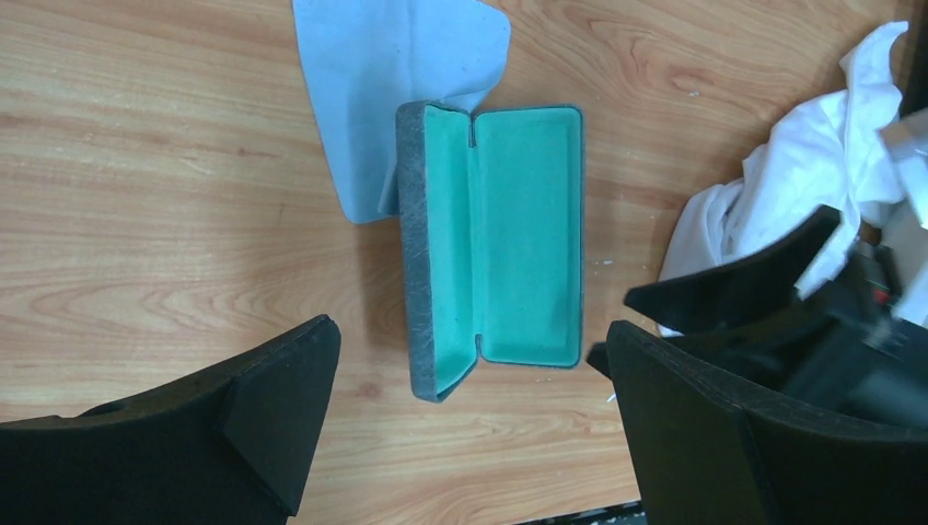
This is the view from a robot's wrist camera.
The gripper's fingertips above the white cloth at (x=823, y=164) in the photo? no
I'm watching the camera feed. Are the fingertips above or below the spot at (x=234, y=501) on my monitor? above
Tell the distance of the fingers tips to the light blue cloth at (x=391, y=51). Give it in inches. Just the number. 7.5
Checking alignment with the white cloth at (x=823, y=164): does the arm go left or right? right
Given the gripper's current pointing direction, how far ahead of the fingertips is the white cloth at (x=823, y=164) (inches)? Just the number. 9.2
